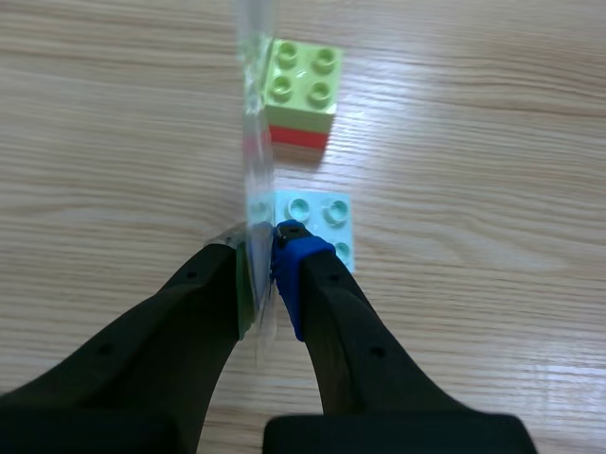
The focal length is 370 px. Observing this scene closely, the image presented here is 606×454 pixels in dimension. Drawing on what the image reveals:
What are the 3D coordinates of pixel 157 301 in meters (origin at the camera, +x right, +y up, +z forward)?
(-0.033, -0.016, 0.080)

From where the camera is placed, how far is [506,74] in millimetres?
214

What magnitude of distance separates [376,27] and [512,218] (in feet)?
0.43

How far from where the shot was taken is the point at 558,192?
20.2 cm

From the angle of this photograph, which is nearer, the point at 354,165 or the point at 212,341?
the point at 212,341

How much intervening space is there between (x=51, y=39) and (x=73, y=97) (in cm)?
3.8

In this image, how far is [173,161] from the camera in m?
0.19

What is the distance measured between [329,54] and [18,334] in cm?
19.2

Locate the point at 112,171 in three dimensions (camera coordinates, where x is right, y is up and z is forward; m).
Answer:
(-0.100, 0.027, 0.187)

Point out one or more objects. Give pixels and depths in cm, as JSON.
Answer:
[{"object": "pale blue brick", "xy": [322, 218], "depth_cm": 16.1}]

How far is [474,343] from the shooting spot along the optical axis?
0.18 m

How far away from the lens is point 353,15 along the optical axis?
0.21 m

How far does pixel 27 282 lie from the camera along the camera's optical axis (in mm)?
174

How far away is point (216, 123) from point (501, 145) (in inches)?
6.18

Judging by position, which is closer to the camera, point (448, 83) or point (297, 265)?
point (297, 265)

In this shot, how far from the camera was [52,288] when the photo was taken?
174 millimetres

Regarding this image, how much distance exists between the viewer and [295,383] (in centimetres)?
17.4

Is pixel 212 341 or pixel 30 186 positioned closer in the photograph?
pixel 212 341
